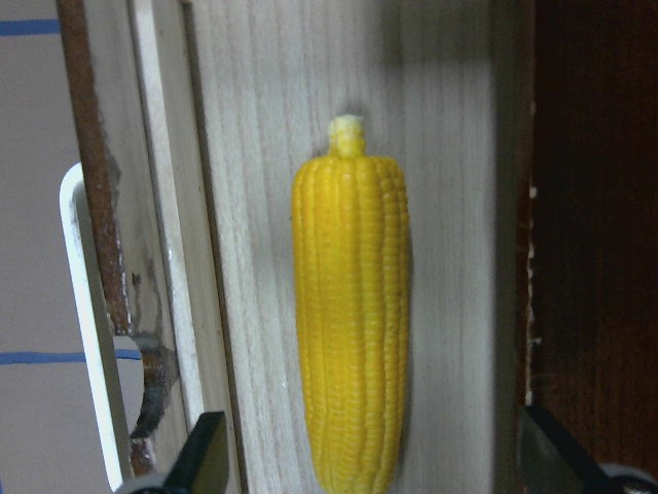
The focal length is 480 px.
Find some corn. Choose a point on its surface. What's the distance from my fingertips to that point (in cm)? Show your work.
Where the fingertips would meet: at (368, 420), depth ≈ 16.0 cm
Corn: at (351, 216), depth ≈ 18.5 cm
Ahead = object depth − fingertip depth = 18.5 − 16.0 = 2.5 cm
Right of the fingertips ≈ -0.5 cm
Down from the fingertips ≈ -7.0 cm
Total distance = √(ahead² + right² + down²) = √(2.5² + (-0.5)² + (-7.0)²) = 7.4 cm
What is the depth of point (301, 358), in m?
0.21
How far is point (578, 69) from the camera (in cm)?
13.3
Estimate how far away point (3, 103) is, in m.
0.34
